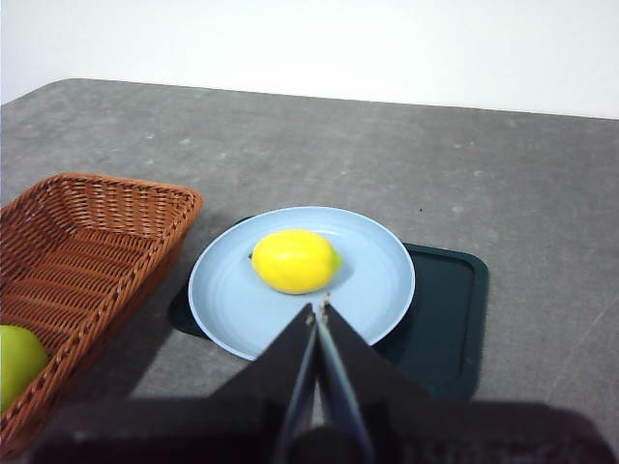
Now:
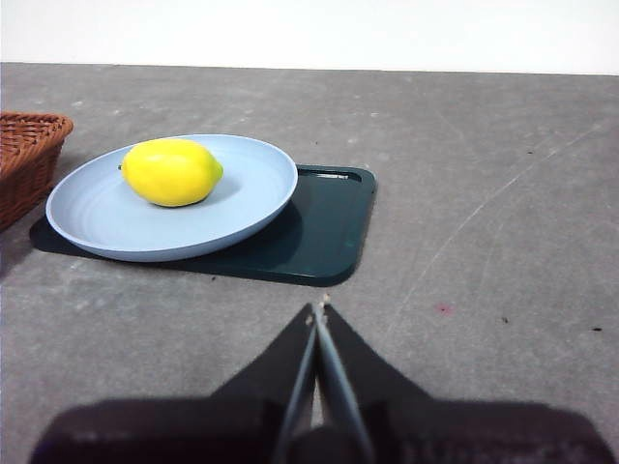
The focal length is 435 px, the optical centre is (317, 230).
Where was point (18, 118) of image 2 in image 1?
[152, 189]
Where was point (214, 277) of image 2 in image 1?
hidden
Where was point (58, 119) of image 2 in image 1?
[189, 196]
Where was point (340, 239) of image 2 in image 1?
[459, 348]
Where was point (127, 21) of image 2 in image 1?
[227, 50]
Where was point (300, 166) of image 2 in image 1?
[408, 246]
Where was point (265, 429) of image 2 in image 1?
on the gripper
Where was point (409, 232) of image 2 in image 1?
[527, 343]
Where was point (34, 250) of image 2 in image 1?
[174, 330]
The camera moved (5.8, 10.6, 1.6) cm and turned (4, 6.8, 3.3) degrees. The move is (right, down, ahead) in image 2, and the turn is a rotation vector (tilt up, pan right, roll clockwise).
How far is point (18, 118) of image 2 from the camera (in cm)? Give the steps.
Match in image 1: (152, 189)
Lens distortion: small
Without the rotation = (152, 189) rotated by (-4, -6.8, -3.3) degrees = (89, 230)
Shift in y = 230 − 118 = 112 px
Pixels from centre = 230 − 230 = 0 px
Depth = (focal length × move down − pixels from centre × move ahead) / shift = (435 × 10.6 − 0 × 1.6) / 112 = (4611 − 0) / 112 = 4611 / 112 = 41.2 cm
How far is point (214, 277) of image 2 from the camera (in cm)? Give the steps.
Match in image 1: hidden, so can't triangulate
Estimated depth ≈ 31.3 cm
